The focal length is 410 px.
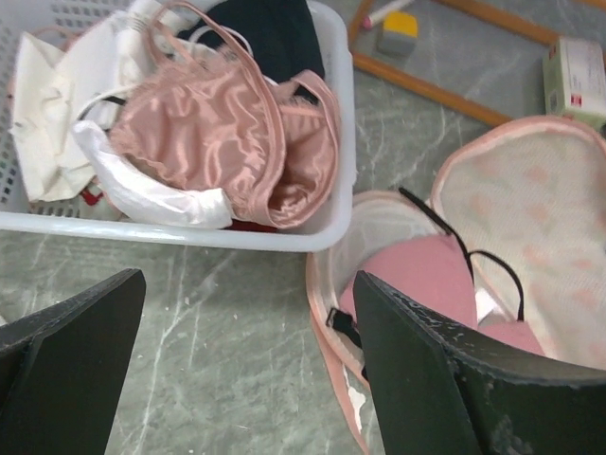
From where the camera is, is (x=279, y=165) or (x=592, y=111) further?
(x=592, y=111)

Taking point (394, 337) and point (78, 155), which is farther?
point (78, 155)

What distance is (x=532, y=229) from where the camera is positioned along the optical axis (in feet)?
1.523

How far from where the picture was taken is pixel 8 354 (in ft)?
0.225

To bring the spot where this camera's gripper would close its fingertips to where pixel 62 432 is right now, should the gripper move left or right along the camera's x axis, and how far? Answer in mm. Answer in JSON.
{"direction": "left", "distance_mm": 34}

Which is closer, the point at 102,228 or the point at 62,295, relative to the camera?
the point at 102,228

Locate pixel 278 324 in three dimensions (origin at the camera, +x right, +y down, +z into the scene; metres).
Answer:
(-0.024, 0.093, 0.393)

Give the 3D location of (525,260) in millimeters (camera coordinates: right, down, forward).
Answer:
(241, 36, 466)

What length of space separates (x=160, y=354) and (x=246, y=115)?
0.231 meters

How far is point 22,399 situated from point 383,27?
21.58 inches

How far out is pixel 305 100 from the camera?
1.174 ft

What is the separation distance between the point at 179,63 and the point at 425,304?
1.022 feet

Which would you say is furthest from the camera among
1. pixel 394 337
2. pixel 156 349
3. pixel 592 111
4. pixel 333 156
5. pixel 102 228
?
pixel 592 111

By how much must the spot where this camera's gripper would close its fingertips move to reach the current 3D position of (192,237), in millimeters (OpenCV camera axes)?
(-62, -11, 150)

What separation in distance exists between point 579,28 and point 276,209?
56.4 centimetres

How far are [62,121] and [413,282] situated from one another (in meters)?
0.366

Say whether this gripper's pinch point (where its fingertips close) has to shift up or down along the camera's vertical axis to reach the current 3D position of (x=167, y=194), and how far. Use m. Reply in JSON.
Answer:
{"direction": "up", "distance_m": 0.042}

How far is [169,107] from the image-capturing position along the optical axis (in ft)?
1.130

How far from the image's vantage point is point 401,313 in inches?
4.04

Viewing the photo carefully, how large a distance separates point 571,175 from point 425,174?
0.460 feet

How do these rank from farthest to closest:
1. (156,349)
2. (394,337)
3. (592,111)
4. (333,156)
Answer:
(592,111) → (156,349) → (333,156) → (394,337)

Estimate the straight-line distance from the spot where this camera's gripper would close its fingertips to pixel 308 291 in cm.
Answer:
22.6

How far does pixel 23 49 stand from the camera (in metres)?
0.354

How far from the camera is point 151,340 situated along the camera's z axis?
36.6 cm

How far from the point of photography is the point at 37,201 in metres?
0.381

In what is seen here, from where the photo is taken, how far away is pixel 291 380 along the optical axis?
1.236ft

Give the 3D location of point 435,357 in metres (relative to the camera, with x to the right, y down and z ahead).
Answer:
(0.026, 0.025, 0.082)
